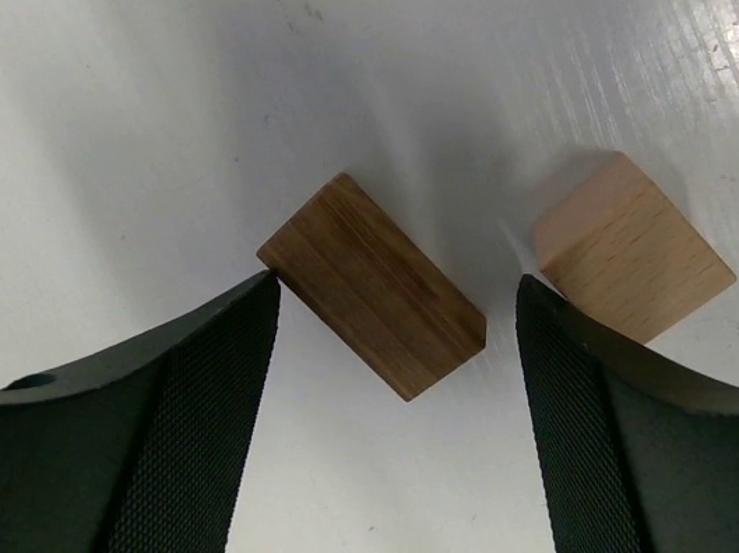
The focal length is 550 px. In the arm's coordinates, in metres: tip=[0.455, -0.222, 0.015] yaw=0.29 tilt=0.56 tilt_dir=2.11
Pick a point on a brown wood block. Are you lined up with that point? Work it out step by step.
Brown wood block: at (373, 285)
Spot straight below the gripper: (395, 286)
Gap right in the image ≈ -0.004 m
Gap up in the image ≈ 0.004 m
Image right, in the arm's axes = (cos(yaw), sin(yaw)) = (cos(0.29), sin(0.29)) = (0.958, 0.286)
Image up, in the arm's axes = (-sin(yaw), cos(yaw)) = (-0.286, 0.958)
Move = gap right × image right + gap up × image up = -0.004 × (0.958, 0.286) + 0.004 × (-0.286, 0.958) = (-0.005, 0.003) m
Target = tip + move = (0.455, -0.222) + (-0.005, 0.003) = (0.450, -0.219) m
Length of the move = √((-0.005)² + 0.003²) = 0.006 m
Lined up (within 0.02 m)? 0.006 < 0.02, so yes
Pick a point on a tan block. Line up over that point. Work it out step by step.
Tan block: at (632, 246)
Spot straight below the gripper: (395, 286)
Gap right in the image ≈ 0.055 m
Gap up in the image ≈ 0.023 m
Image right, in the arm's axes = (cos(yaw), sin(yaw)) = (cos(0.29), sin(0.29)) = (0.958, 0.286)
Image up, in the arm's axes = (-sin(yaw), cos(yaw)) = (-0.286, 0.958)
Move = gap right × image right + gap up × image up = 0.055 × (0.958, 0.286) + 0.023 × (-0.286, 0.958) = (0.046, 0.038) m
Target = tip + move = (0.455, -0.222) + (0.046, 0.038) = (0.501, -0.184) m
Length of the move = √(0.046² + 0.038²) = 0.060 m
Lined up before moving (within 0.02 m)? 0.060 ≥ 0.02, so no
